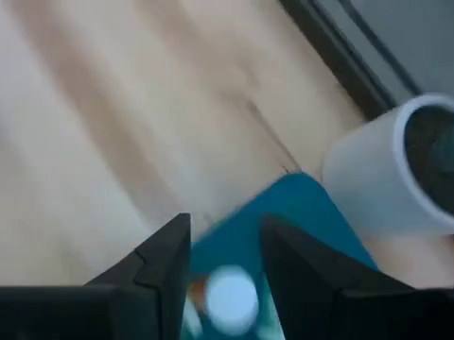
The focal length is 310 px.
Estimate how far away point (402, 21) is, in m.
0.353
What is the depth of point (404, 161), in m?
0.189
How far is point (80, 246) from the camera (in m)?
0.198
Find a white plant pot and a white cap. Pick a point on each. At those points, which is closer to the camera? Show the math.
White plant pot: pixel (386, 206), depth ≈ 20.6 cm
White cap: pixel (230, 291), depth ≈ 15.0 cm
Compare the depths: 15.0 < 20.6
Closer to the camera: white cap
